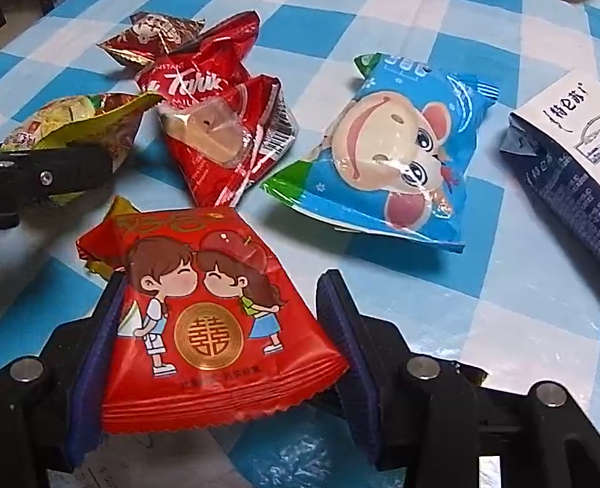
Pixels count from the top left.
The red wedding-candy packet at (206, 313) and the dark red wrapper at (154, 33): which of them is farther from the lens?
The dark red wrapper
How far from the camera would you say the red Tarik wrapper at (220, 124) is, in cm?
17.9 cm
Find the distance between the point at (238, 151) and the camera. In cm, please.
18.1 cm
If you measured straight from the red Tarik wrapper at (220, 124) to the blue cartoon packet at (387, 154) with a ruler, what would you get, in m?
0.071 m
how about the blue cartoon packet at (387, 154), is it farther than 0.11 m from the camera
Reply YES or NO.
YES
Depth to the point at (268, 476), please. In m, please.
0.128 m
